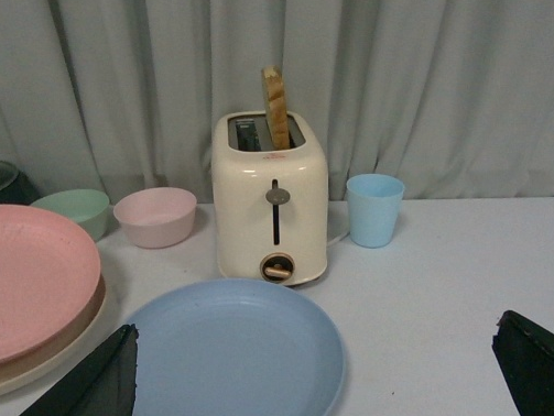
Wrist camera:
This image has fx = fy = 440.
Tell me which of the surface at <471, 287> and the beige plate at <9, 372> is more distant from the lens. Answer: surface at <471, 287>
Tell me which of the blue plate at <228, 368> and the surface at <516, 28> is more distant from the lens. Answer: surface at <516, 28>
Tell me which of the surface at <447, 307> and the surface at <99, 63> is more distant from the lens. Answer: surface at <99, 63>
At what distance from the camera does the surface at <501, 278> appear in m? Digits only. Answer: 0.552
